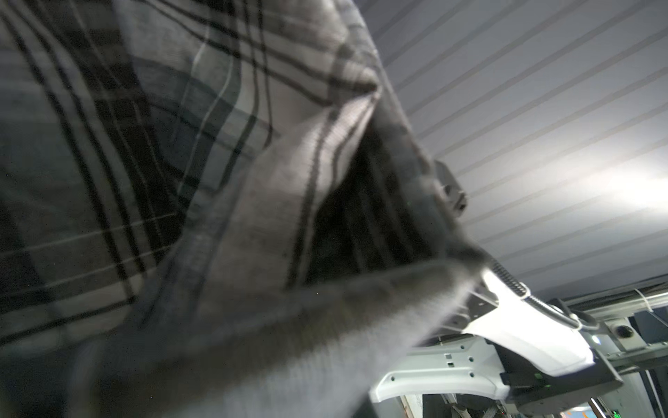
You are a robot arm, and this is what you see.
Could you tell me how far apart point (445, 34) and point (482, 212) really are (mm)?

354

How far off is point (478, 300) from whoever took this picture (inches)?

7.3

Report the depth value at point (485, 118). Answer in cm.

47.5

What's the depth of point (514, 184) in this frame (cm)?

49.3

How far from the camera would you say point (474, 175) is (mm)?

512

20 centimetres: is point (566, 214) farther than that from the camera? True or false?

True

